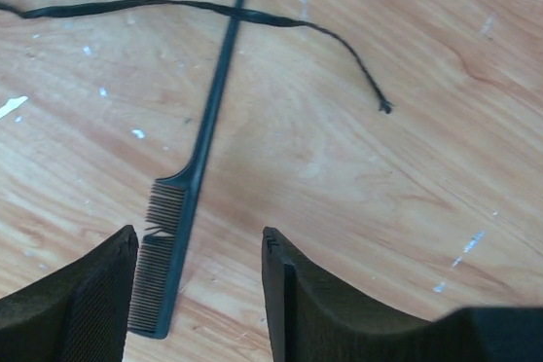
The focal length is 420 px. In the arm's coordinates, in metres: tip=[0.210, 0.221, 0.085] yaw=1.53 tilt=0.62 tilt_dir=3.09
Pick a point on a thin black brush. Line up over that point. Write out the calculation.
Thin black brush: pixel (173, 200)
Where the gripper would land: (204, 186)
Gap right in the image ≈ -0.017 m
Gap up in the image ≈ -0.008 m
Image right, in the arm's axes = (cos(yaw), sin(yaw)) = (cos(1.53), sin(1.53)) = (0.041, 0.999)
Image up, in the arm's axes = (-sin(yaw), cos(yaw)) = (-0.999, 0.041)
Move = gap right × image right + gap up × image up = -0.017 × (0.041, 0.999) + (-0.008) × (-0.999, 0.041) = (0.007, -0.017) m
New position = tip + move = (0.210, 0.221) + (0.007, -0.017) = (0.217, 0.204) m
Distance to move = √(0.007² + (-0.017)²) = 0.018 m
Lined up already (within 0.02 m)? 0.018 < 0.02, so yes
